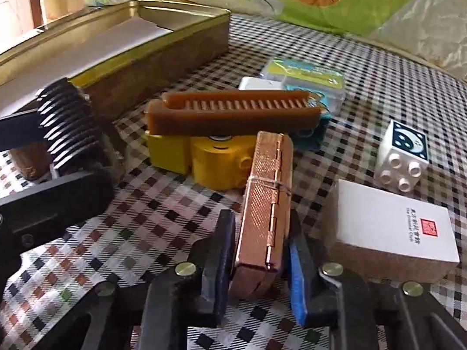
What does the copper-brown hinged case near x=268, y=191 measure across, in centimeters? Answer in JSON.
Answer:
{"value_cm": 1.7}
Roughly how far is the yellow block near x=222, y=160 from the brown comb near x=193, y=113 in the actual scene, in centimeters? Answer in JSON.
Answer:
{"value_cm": 3.0}
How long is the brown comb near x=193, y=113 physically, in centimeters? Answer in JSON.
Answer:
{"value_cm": 10.1}
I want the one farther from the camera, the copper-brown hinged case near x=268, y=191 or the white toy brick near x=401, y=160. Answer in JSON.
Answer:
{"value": "white toy brick"}
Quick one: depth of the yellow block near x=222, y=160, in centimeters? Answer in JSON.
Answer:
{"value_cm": 14.3}
